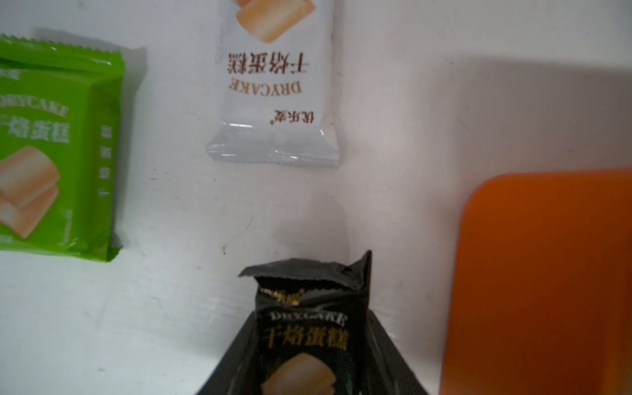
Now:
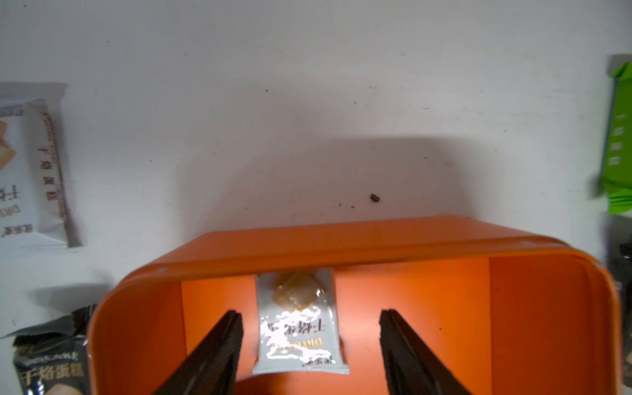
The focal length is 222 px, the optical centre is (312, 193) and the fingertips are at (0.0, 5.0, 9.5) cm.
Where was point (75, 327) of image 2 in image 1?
[363, 279]
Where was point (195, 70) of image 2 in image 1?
out of view
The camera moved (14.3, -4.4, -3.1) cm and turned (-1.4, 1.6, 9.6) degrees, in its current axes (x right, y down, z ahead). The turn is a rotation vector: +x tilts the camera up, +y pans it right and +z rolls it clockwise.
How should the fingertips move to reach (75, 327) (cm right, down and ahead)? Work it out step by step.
Same point in image 1: (363, 279)
Lens distortion: small
Corrected for the turn = (363, 279) rotated by (1.4, -1.6, -9.6) degrees = (369, 263)
Parallax in x = 369 − 75 = 294 px
Pixels from centre = 369 − 312 = 57 px
Depth = (focal length × move right − pixels from centre × move ahead) / parallax = (222 × 14.3 − 57 × (-3.1)) / 294 = (3174.6 − (-176.7)) / 294 = 3351.3 / 294 = 11.4 cm
Right of the camera ≈ -12.2 cm
Down from the camera ≈ 6.5 cm
Offset = (right, down, depth) − fingertips = (-12.2, 6.5, 11.4) − (0.0, 5.0, 9.5) = (-12.2, 1.5, 1.9) cm
Between the fingers? no
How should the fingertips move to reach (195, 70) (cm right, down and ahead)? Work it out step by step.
Same point in image 1: out of view, so can't triangulate
Depth ≈ 12.6 cm
Right of the camera ≈ -6.7 cm
Down from the camera ≈ -6.6 cm
Offset = (right, down, depth) − fingertips = (-6.7, -6.6, 12.6) − (0.0, 5.0, 9.5) = (-6.7, -11.6, 3.1) cm
Between the fingers? no
